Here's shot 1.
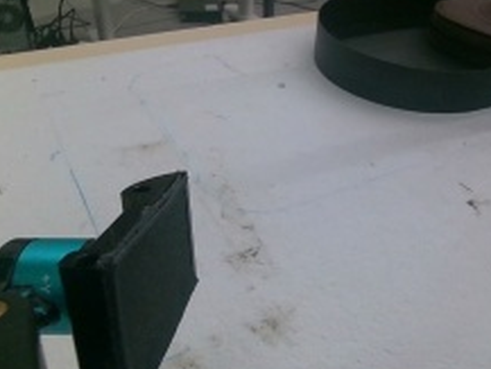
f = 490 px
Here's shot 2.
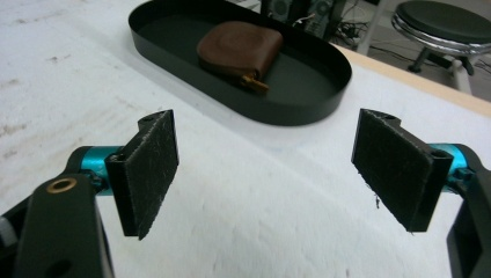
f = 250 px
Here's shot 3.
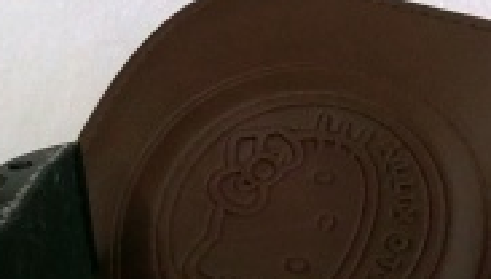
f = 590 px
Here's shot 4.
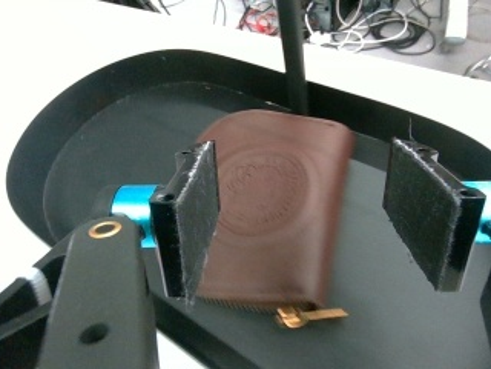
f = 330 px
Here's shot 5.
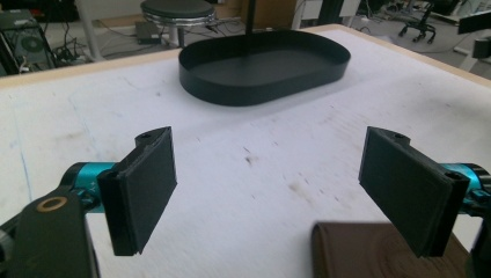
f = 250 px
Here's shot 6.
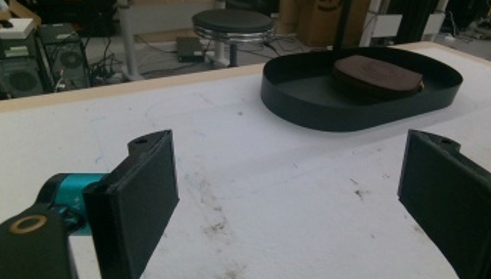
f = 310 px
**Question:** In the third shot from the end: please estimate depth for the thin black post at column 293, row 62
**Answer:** 17.0 cm.

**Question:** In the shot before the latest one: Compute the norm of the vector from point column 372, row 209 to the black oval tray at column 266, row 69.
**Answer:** 26.8 cm.

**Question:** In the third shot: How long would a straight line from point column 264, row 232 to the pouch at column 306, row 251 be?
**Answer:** 0.8 cm.

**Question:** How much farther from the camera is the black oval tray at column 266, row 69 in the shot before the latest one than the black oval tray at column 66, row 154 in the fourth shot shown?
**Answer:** 17.1 cm.

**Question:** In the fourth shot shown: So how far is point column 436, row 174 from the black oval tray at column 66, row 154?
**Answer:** 23.2 cm.

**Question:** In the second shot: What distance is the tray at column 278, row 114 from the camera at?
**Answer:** 23.7 cm.

